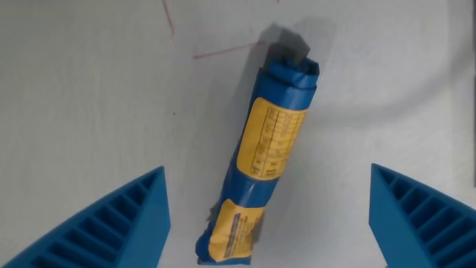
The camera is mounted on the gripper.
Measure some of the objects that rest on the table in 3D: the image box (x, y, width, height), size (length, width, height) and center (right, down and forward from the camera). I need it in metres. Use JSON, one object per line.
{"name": "blue and yellow tube", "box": [196, 58, 123, 207], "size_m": [0.147, 0.036, 0.036], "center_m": [0.009, 0.020, 0.326]}

